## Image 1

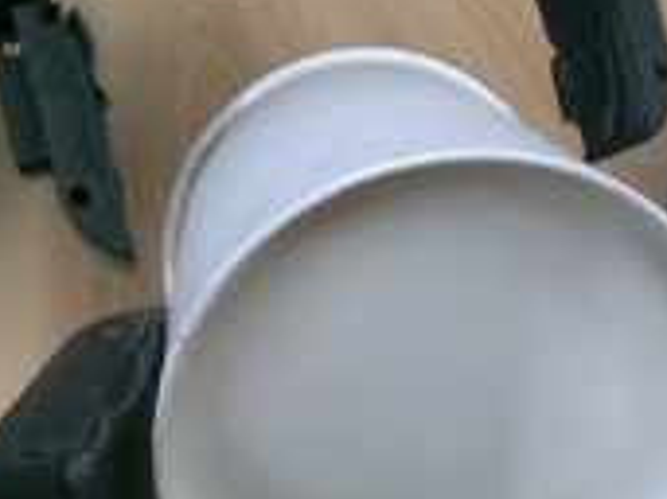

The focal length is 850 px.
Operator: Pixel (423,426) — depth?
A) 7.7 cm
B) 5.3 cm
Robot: A
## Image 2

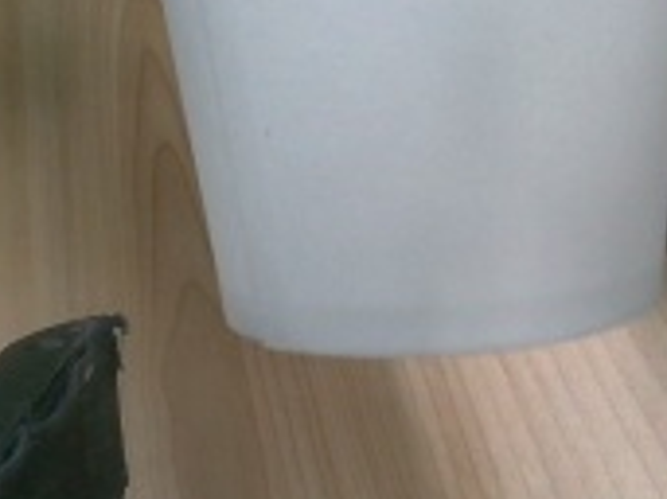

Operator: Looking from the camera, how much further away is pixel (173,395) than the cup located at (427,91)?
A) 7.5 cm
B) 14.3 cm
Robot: B
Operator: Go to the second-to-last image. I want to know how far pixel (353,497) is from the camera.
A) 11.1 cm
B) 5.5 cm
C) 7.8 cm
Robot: C
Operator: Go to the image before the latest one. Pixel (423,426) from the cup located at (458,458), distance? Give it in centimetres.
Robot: 0.5 cm.
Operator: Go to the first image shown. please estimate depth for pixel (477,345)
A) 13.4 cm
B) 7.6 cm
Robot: B
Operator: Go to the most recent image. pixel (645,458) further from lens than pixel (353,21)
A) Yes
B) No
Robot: A
